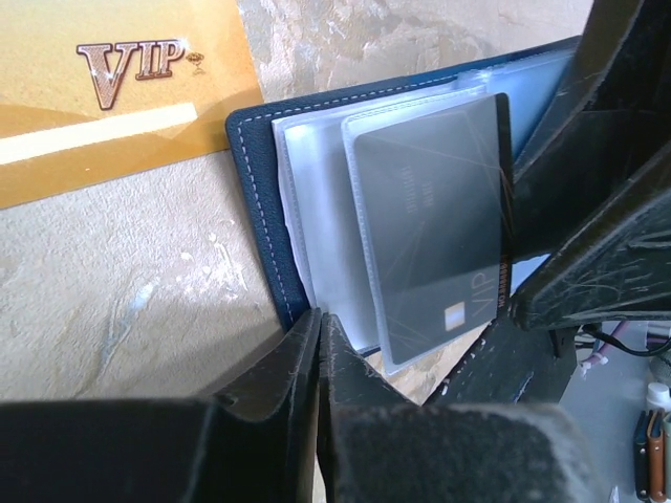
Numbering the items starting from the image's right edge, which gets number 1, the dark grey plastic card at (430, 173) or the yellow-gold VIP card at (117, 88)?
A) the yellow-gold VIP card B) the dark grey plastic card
B
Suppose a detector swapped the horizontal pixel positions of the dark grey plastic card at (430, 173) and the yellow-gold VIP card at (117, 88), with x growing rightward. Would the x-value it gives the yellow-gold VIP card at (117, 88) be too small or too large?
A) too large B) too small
A
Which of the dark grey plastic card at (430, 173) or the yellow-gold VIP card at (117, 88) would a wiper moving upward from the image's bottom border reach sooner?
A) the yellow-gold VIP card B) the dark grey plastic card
B
